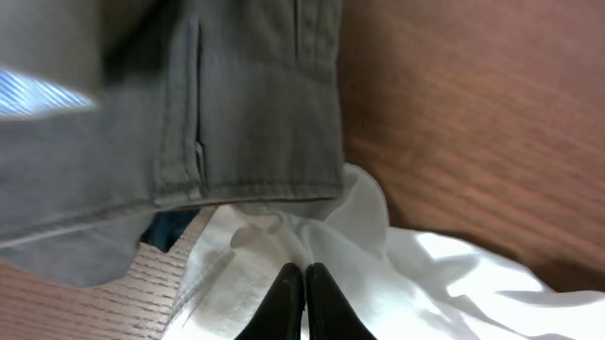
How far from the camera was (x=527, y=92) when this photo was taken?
18.3 cm

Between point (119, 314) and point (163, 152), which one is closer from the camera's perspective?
point (163, 152)

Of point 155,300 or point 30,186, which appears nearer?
point 30,186

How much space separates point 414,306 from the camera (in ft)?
0.517

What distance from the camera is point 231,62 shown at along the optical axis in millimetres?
74

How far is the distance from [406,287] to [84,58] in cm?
16.1

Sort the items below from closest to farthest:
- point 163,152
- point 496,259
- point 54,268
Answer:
point 163,152 < point 54,268 < point 496,259

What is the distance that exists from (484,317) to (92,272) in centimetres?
18.4

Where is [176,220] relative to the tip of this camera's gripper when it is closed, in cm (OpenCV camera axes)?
(-4.6, -1.5, 1.7)

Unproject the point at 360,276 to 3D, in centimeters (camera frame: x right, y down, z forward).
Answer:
(2.8, 5.3, 15.4)

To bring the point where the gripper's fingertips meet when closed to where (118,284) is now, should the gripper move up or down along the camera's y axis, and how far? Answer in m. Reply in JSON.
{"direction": "down", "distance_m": 0.021}

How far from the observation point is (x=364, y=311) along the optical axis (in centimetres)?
15.3

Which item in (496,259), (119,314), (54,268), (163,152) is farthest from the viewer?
(496,259)

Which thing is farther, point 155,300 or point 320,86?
point 155,300

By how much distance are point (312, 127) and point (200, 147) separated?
0.096ft

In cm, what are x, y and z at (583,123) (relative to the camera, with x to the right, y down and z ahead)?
(17.4, -2.9, 18.9)

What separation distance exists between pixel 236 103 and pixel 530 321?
0.194 meters

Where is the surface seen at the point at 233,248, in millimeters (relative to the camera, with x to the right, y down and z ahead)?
(-33, 37, 145)

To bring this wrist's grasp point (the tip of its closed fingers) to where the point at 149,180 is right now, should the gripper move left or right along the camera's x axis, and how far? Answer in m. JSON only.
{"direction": "left", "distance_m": 0.033}

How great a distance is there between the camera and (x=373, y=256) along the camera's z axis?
15.5cm

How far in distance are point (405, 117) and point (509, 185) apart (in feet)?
0.248

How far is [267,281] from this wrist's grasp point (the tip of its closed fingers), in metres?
0.055

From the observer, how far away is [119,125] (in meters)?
0.070

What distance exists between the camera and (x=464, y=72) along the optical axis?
17.7cm

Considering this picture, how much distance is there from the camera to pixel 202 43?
0.245 feet

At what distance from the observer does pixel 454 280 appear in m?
0.162

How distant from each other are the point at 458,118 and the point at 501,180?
45 mm
